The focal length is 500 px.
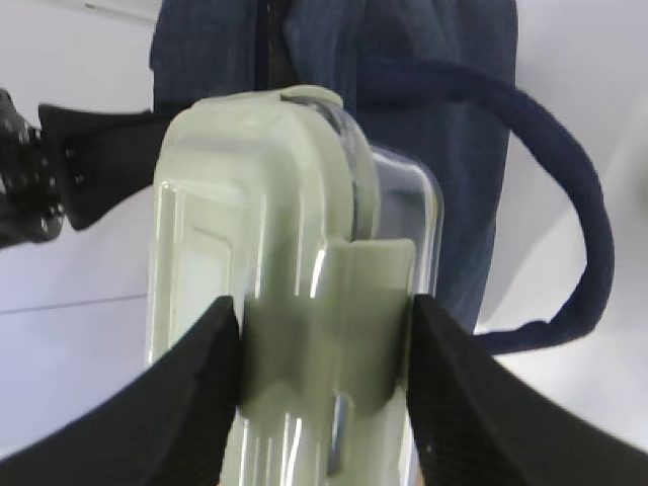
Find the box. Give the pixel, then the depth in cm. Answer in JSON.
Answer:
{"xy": [285, 233], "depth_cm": 10.6}

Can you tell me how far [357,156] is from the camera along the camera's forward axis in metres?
0.107

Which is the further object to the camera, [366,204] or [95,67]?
[95,67]

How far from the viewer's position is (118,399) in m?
0.077

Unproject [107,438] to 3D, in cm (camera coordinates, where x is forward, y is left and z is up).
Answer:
(6.6, 2.9, -2.8)

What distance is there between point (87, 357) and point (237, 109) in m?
1.272

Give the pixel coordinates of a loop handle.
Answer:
(596,233)

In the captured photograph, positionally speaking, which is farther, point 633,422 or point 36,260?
point 36,260

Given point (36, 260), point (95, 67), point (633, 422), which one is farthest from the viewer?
point (36, 260)

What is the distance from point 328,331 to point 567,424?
47mm

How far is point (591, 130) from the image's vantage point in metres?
0.311

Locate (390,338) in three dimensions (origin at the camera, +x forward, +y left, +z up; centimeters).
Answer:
(10.8, -1.4, -2.5)

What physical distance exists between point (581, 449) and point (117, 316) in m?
1.319

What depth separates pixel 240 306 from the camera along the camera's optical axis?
0.118m

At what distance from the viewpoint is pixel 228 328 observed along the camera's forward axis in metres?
0.102

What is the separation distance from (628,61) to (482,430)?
0.996ft

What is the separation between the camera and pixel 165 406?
7.5 cm

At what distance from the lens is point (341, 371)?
0.104 meters

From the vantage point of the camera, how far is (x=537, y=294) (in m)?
0.342
